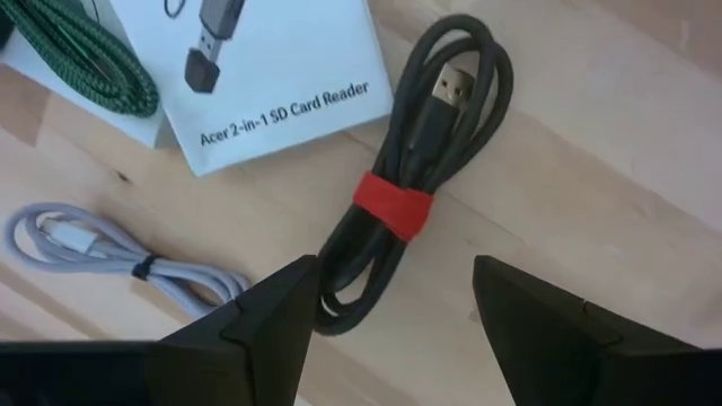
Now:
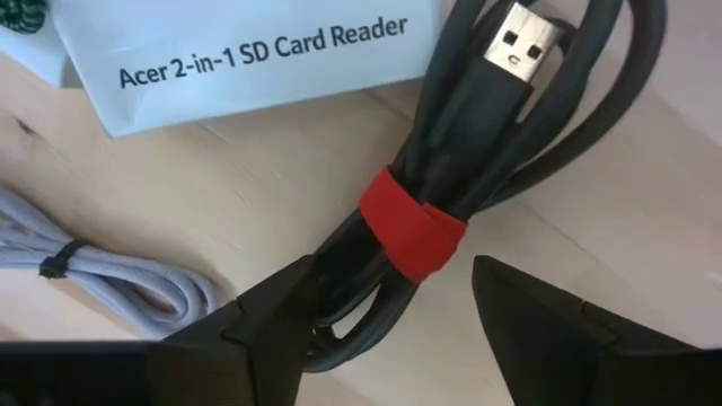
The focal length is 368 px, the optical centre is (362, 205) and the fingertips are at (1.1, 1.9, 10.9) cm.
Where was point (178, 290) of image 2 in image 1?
[224, 286]
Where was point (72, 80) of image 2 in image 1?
[161, 144]
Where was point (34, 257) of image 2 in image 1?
[127, 265]
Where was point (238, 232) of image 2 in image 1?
[266, 241]
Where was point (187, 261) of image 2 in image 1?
[231, 265]
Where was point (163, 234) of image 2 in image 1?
[214, 246]
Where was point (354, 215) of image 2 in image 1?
[351, 209]
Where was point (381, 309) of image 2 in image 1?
[379, 274]
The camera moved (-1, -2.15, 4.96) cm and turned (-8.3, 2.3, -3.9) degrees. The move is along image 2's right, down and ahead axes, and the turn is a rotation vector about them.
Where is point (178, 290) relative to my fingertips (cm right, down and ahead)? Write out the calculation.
Match in image 1: (224, 286)
Lens distortion: small
With the camera's turn undone = (224, 286) rotated by (8.3, -2.3, 3.9) degrees = (206, 222)
Parallax in y = 222 - 290 = -68 px
Pixels from centre = 222 - 205 = 17 px
Depth = (focal length * move down - pixels from centre * move ahead) / parallax = (368 * (-2.15) - 17 * 4.96) / (-68) = (-791.2 - 84.32) / (-68) = -875.52 / (-68) = 12.9 cm
Right of the camera = (x - centre x) * depth / focal length = (178 - 362) * 12.9 / 368 = -6.5 cm
Down from the camera = (y - centre y) * depth / focal length = (290 - 205) * 12.9 / 368 = 3.0 cm
From the fingertips = (right, down, depth) - fingertips = (-6.5, 3.0, 12.9) - (1.1, 1.9, 10.9) = (-7.6, 1.1, 2.0) cm
Between the fingers? no
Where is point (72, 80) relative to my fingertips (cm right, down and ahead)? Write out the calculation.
Match in image 1: (161, 144)
Lens distortion: small
With the camera's turn undone = (161, 144) rotated by (8.3, -2.3, 3.9) degrees = (140, 70)
Parallax in x = 140 - 72 = 68 px
Pixels from centre = 140 - 362 = -222 px
Depth = (focal length * move right - pixels from centre * move ahead) / parallax = (368 * (-1) - (-222) * 4.96) / 68 = (-368 - (-1101.12)) / 68 = 733.12 / 68 = 10.8 cm
Right of the camera = (x - centre x) * depth / focal length = (72 - 362) * 10.8 / 368 = -8.5 cm
Down from the camera = (y - centre y) * depth / focal length = (80 - 205) * 10.8 / 368 = -3.7 cm
From the fingertips = (right, down, depth) - fingertips = (-8.5, -3.7, 10.8) - (1.1, 1.9, 10.9) = (-9.6, -5.6, -0.1) cm
Between the fingers? no
